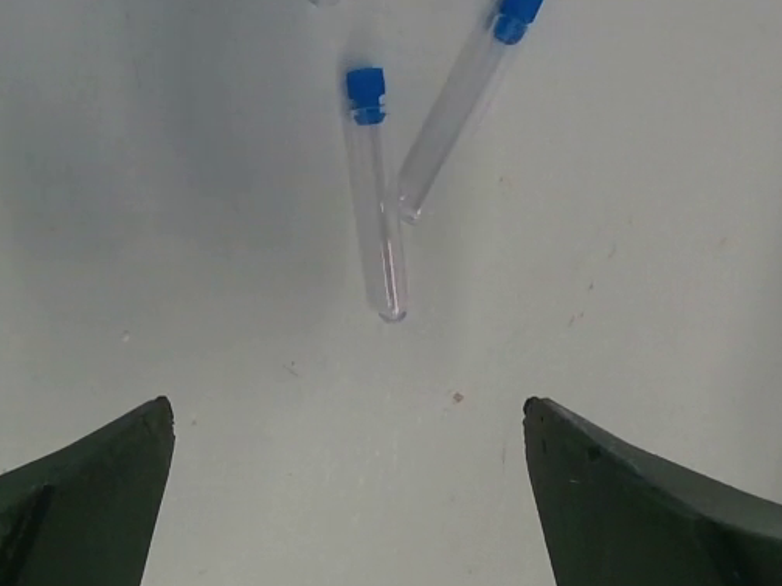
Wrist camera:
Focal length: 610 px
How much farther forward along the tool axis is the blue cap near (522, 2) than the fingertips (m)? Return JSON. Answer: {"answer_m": 0.135}
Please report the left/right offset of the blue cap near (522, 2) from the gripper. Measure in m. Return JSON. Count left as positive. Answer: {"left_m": -0.059}
